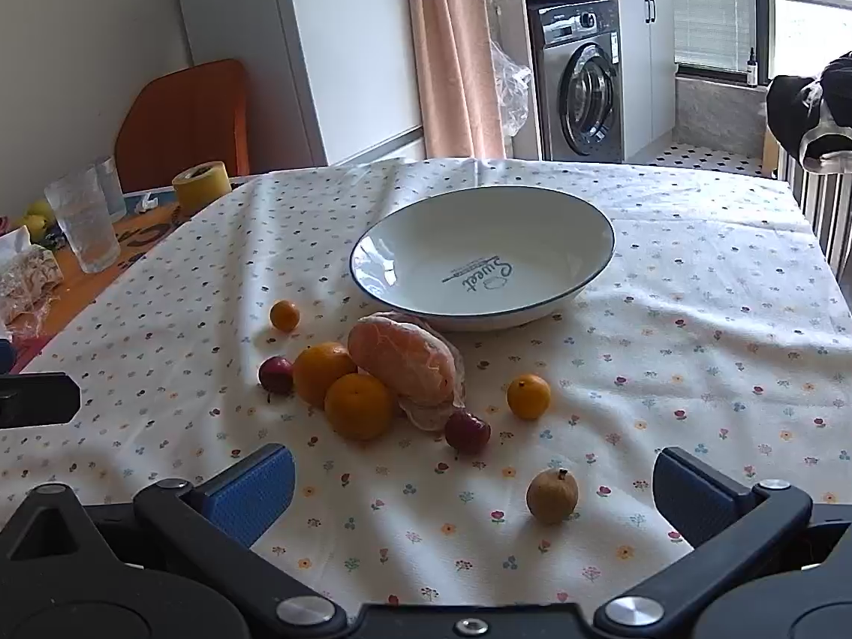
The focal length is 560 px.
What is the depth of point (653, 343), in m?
0.366
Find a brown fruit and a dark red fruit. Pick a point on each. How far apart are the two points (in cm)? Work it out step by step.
Brown fruit: pixel (552, 495), depth ≈ 25.7 cm
Dark red fruit: pixel (469, 434), depth ≈ 30.1 cm
Difference in the image plane ≈ 4.5 cm
Depth difference = 30.1 − 25.7 = 4.4 cm
Straight-line distance = √(difference in the image plane² + depth difference²) = √(4.5² + 4.4²) = 6.3 cm
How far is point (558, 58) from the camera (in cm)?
176.8
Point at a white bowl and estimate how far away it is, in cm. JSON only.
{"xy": [494, 257], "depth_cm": 47.6}
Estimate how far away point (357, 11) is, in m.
1.148
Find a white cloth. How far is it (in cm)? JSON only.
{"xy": [715, 342], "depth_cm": 35.5}
